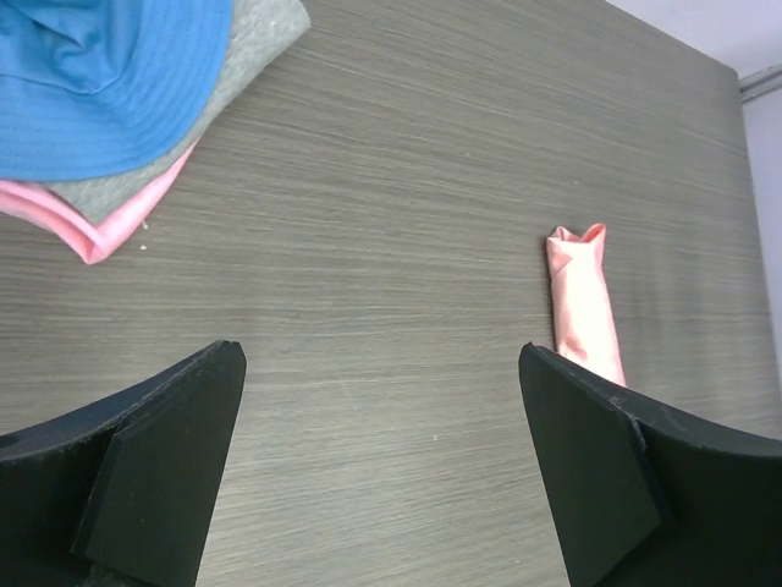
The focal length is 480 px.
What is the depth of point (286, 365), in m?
0.350
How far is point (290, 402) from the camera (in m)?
0.347
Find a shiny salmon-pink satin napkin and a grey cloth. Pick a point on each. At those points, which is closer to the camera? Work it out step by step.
Shiny salmon-pink satin napkin: at (584, 330), depth ~ 47.5 cm
Grey cloth: at (266, 25), depth ~ 32.4 cm
Depths: 32.4 < 47.5
Closer to the camera: grey cloth
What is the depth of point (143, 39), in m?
0.284
